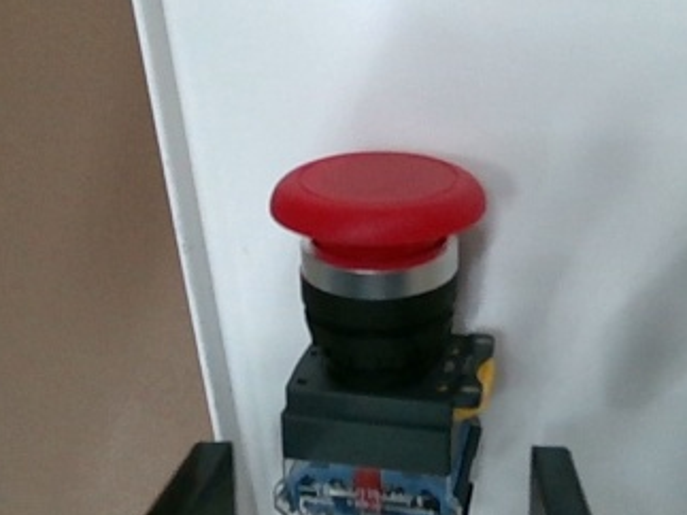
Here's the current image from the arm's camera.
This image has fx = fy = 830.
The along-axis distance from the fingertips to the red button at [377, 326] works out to 2 centimeters.
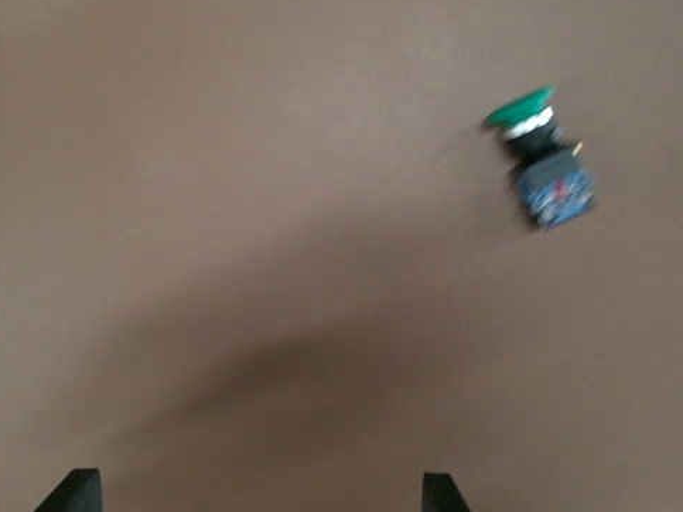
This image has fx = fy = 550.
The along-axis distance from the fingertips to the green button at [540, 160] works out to 18 centimeters.
